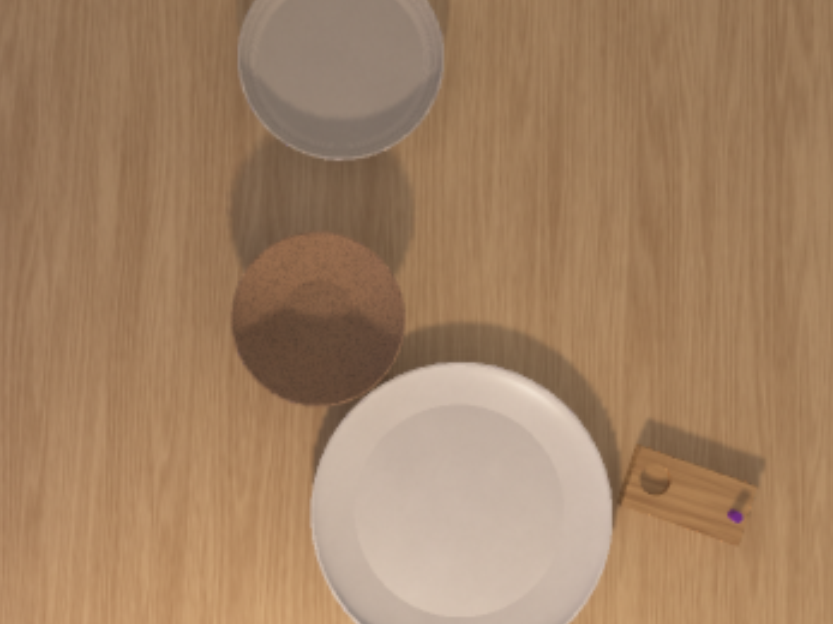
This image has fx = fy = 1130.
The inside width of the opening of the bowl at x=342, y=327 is 147 millimetres.
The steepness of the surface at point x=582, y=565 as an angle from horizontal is 24 degrees.
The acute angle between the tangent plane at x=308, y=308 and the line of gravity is 90 degrees.
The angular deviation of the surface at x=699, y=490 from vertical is 90 degrees.
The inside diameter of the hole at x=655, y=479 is 28 millimetres.
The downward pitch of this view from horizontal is 85 degrees.
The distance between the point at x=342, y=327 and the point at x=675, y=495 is 329 millimetres.
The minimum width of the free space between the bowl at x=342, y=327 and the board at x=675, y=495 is 233 millimetres.
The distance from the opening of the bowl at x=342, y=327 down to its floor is 42 millimetres.
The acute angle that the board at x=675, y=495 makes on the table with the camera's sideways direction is 19 degrees.
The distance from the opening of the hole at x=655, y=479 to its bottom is 9 millimetres.
